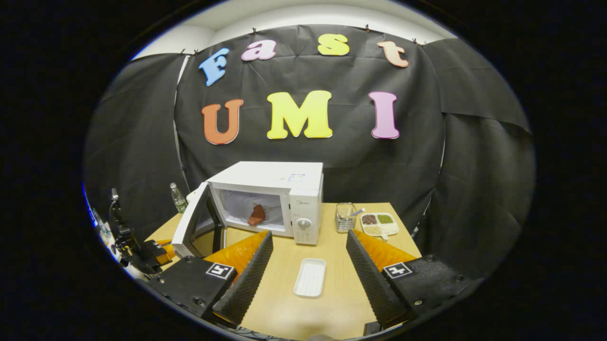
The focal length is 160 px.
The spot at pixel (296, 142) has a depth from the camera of 826 mm.
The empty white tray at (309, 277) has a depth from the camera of 341 mm.
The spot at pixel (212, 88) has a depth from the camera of 746 mm.
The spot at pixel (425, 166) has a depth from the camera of 720 mm.
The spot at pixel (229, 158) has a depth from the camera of 903 mm.
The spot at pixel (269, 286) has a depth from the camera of 303 mm.
